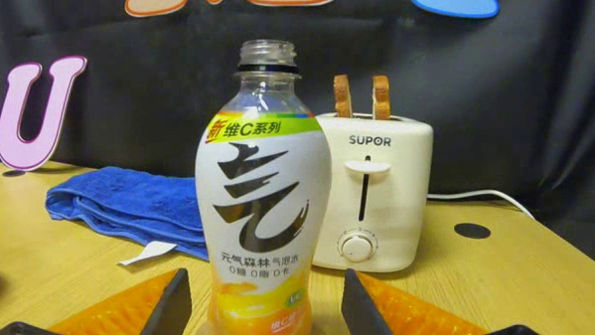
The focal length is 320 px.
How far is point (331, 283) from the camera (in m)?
0.270
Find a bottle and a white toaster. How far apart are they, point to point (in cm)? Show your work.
Bottle: at (262, 156), depth ~ 12.3 cm
White toaster: at (381, 148), depth ~ 25.9 cm
Gap in the image plane ~ 9.5 cm
Depth gap = 25.9 - 12.3 = 13.6 cm
Total distance = sqrt(gap in the image plane**2 + depth gap**2) = sqrt(9.5**2 + 13.6**2) = 16.6 cm
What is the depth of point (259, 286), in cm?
13.7
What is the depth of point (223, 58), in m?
0.619
